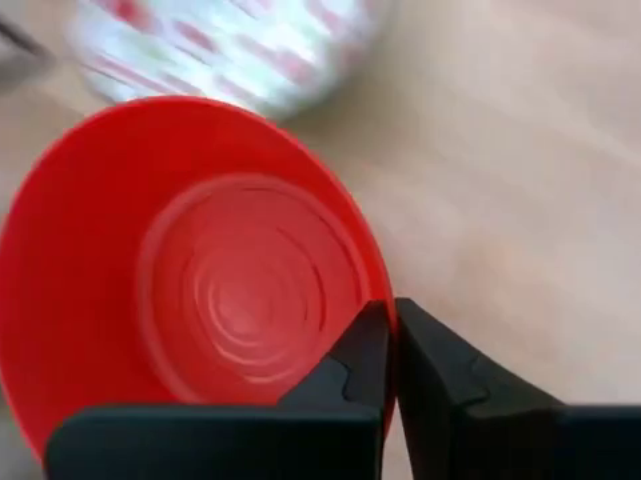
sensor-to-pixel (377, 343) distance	3.1 in
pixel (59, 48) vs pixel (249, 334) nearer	pixel (249, 334)
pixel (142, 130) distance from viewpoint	4.8 in
